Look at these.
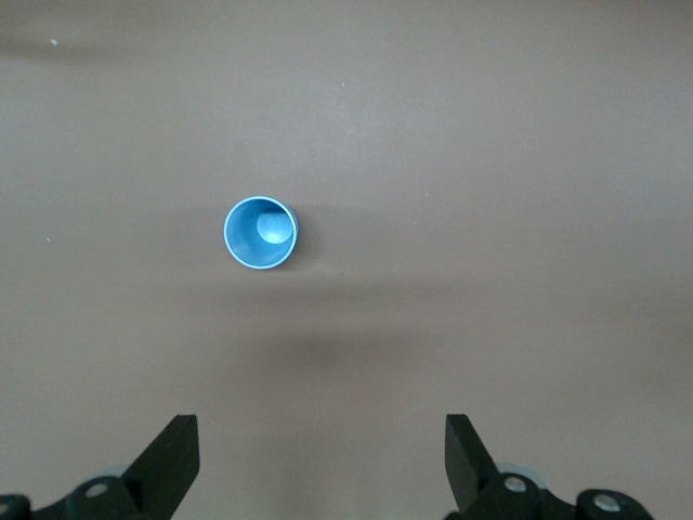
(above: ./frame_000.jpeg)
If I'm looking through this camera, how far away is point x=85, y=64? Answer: Approximately 511 mm.
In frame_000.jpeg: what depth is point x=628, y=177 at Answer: It's about 555 mm away.
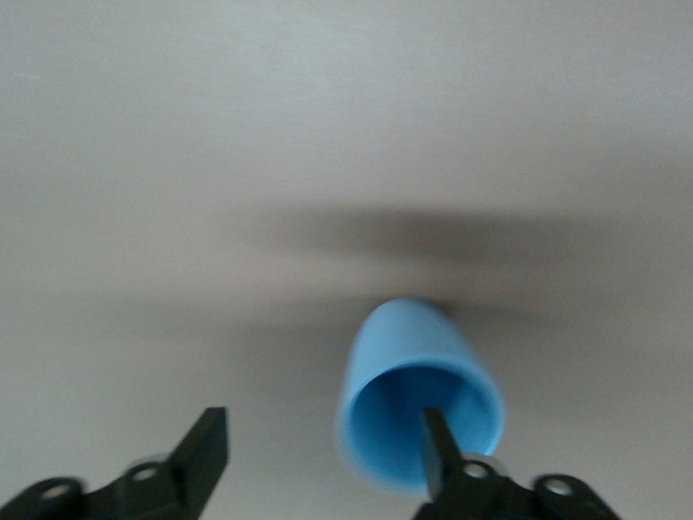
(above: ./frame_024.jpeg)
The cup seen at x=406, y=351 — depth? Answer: That's 211 mm.
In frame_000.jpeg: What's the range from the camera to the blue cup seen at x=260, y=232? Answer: Around 559 mm.
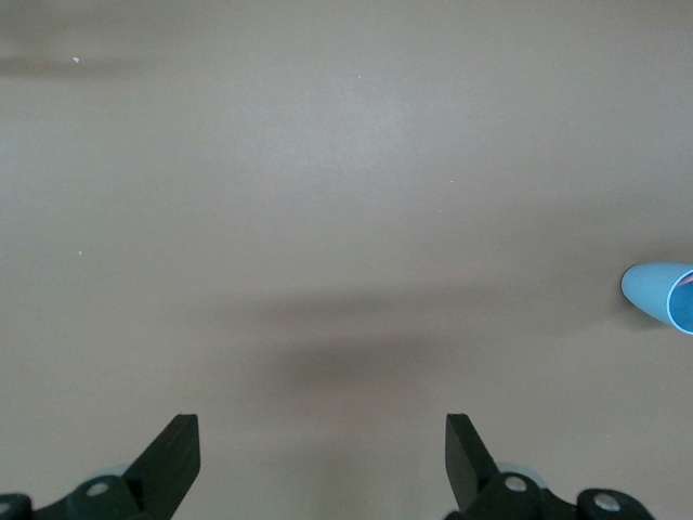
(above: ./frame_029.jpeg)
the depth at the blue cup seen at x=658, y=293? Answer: 493 mm, roughly.
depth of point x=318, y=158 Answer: Approximately 539 mm.
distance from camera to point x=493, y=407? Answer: About 600 mm from the camera.
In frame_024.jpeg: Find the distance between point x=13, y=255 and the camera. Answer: Somewhere near 295 mm.
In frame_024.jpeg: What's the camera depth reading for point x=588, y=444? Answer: The depth is 322 mm.
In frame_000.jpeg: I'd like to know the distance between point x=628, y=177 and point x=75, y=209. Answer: Around 733 mm.
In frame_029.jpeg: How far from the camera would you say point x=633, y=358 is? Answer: I'd estimate 586 mm.
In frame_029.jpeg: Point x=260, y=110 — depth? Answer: About 529 mm.
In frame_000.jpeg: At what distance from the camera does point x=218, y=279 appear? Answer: 571 mm, roughly.
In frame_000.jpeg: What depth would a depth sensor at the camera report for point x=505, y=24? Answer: Approximately 512 mm.
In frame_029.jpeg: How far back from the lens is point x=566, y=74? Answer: I'd say 516 mm.
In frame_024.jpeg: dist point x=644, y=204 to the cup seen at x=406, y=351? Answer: Somewhere around 186 mm.
